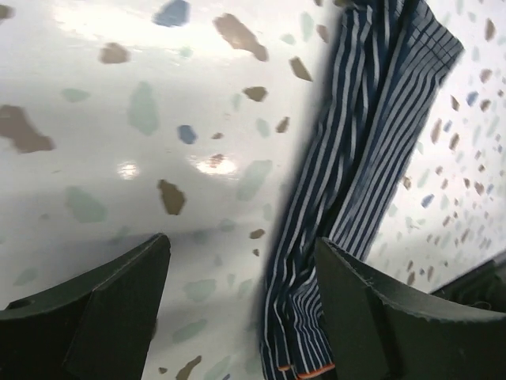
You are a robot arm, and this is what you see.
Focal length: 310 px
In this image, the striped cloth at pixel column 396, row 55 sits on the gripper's right.
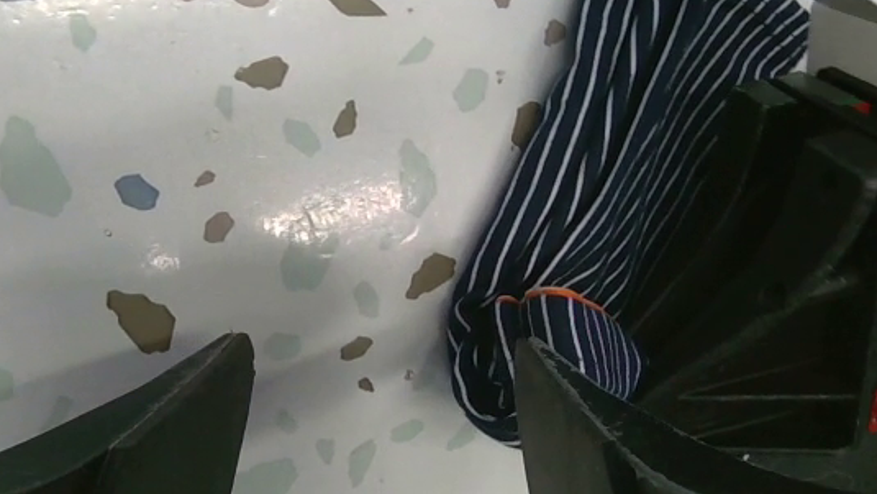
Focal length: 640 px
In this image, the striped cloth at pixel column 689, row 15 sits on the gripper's right.
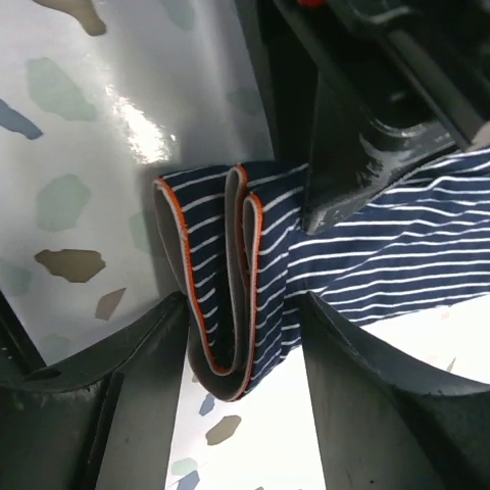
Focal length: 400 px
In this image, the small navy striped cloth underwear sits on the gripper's right.
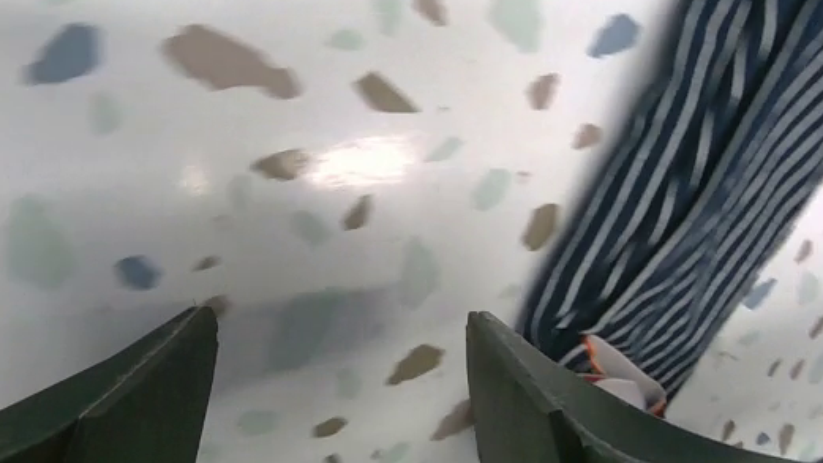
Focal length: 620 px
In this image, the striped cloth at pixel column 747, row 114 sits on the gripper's right.
